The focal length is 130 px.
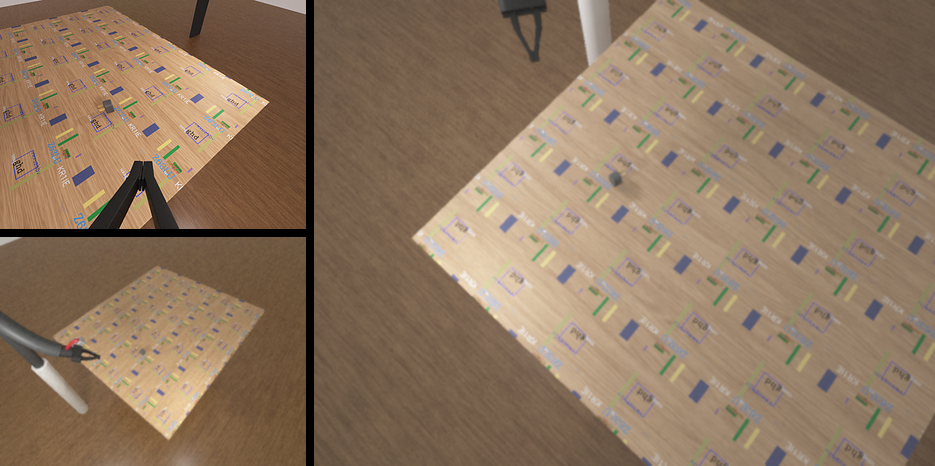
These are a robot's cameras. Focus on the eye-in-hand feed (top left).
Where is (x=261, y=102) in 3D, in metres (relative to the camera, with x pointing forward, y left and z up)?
(0.423, -0.342, 0.038)

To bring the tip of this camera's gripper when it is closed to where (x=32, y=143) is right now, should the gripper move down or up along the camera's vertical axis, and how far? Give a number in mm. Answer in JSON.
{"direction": "down", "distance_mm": 26}

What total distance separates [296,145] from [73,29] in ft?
5.921

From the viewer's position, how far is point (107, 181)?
289 millimetres

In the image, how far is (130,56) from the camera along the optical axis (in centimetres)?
56.3

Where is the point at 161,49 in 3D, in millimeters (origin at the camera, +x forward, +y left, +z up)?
(598, -37, 290)

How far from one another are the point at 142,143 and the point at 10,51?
2.365 feet

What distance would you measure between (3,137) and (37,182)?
0.173m

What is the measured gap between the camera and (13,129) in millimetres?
361

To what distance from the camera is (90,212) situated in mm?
258

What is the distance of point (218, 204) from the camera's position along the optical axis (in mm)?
876

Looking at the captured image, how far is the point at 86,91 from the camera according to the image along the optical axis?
444 mm

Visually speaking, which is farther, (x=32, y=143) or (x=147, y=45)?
(x=147, y=45)

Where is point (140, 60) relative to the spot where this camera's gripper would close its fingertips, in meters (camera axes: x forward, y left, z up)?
(0.425, 0.041, 0.269)

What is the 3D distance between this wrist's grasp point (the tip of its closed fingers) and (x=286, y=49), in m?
2.888

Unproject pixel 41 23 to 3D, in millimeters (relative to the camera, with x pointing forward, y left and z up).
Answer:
(739, 610, 500)

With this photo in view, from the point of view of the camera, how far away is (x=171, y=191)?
0.280m

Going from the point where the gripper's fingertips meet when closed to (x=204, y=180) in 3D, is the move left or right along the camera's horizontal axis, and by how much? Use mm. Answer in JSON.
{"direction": "right", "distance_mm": 375}

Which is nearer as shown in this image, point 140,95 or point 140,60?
point 140,95

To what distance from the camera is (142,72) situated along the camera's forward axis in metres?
0.504

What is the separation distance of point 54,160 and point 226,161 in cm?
110.2

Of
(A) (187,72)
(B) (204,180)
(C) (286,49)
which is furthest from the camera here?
(C) (286,49)

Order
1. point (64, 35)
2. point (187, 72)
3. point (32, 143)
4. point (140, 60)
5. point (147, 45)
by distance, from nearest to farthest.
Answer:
1. point (32, 143)
2. point (187, 72)
3. point (140, 60)
4. point (147, 45)
5. point (64, 35)

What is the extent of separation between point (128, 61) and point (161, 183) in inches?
18.10

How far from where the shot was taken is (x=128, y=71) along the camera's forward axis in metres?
0.505

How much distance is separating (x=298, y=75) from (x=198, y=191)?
190.2 centimetres

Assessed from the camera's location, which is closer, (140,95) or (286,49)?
(140,95)
